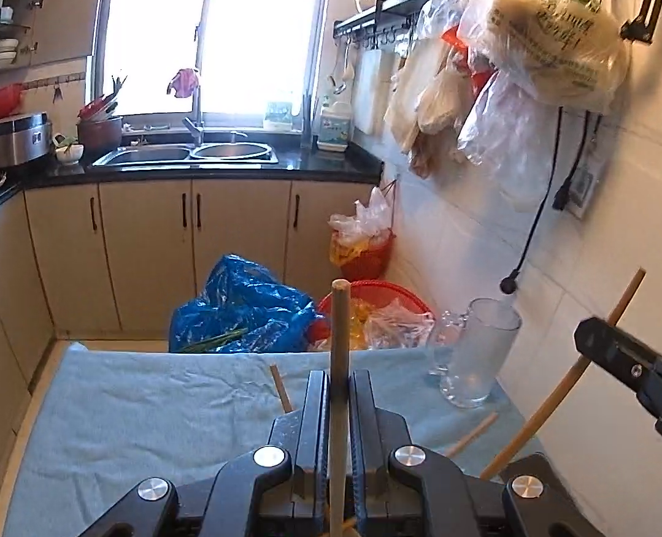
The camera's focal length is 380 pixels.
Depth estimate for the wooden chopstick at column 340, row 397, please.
11.3 centimetres.
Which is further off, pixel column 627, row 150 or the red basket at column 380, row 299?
The red basket at column 380, row 299.
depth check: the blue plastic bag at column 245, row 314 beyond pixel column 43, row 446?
Yes.
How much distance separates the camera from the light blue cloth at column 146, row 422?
41.1 centimetres.
